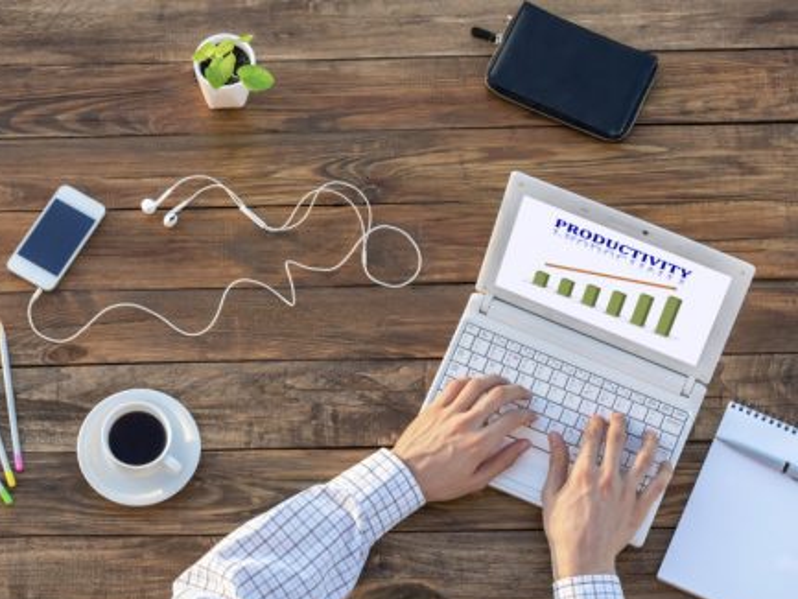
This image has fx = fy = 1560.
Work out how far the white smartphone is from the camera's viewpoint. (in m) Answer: about 1.78 m
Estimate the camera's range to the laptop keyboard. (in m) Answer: about 1.72 m
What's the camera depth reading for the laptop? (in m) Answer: about 1.72 m
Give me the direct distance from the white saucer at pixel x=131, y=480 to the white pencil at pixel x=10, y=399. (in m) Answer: about 0.17 m
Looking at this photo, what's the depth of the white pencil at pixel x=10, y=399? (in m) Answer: about 1.74 m
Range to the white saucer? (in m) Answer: about 1.69 m
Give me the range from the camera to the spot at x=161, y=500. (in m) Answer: about 1.69 m
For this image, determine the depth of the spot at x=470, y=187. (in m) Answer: about 1.80 m
